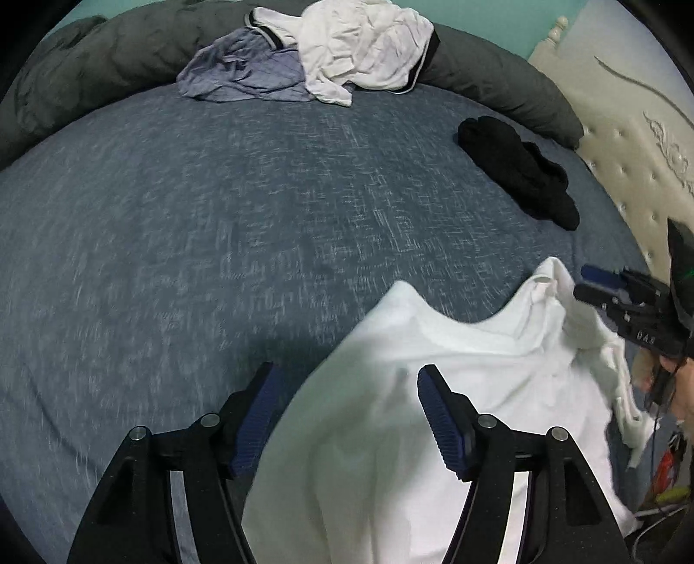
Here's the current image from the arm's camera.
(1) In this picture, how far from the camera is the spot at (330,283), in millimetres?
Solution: 189 mm
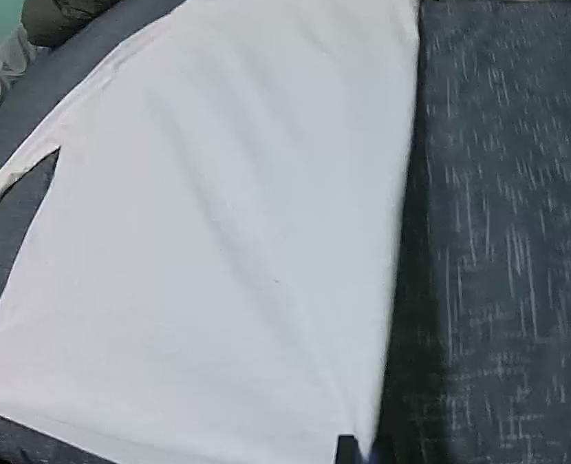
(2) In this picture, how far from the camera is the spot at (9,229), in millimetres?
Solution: 525 mm
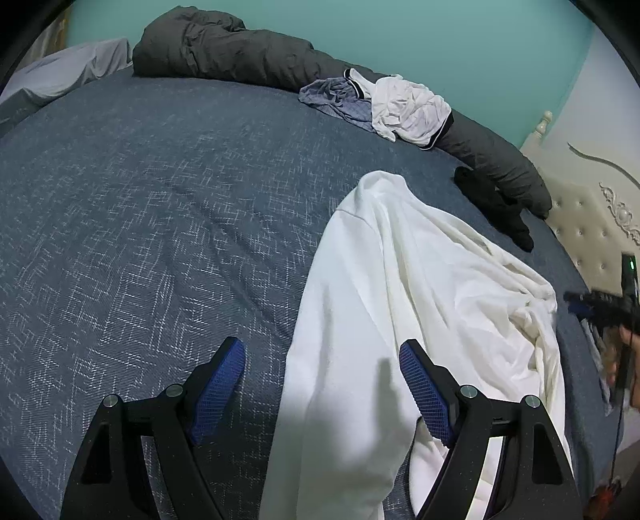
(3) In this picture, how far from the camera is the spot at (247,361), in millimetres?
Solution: 131 mm
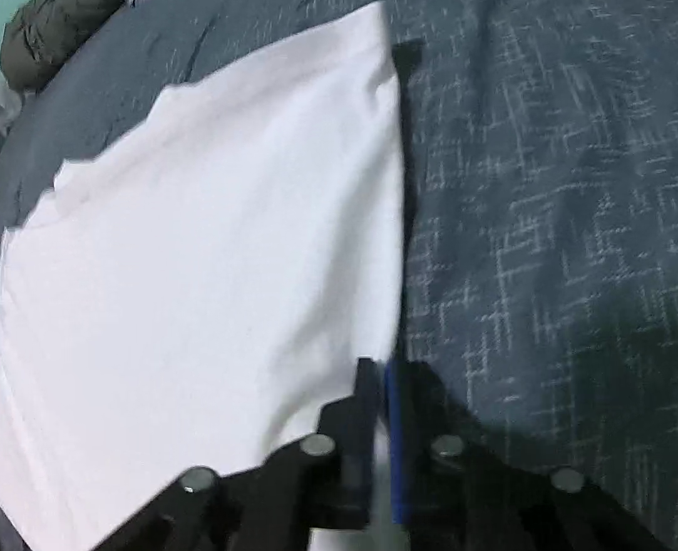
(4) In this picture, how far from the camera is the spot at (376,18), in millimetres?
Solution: 148 mm
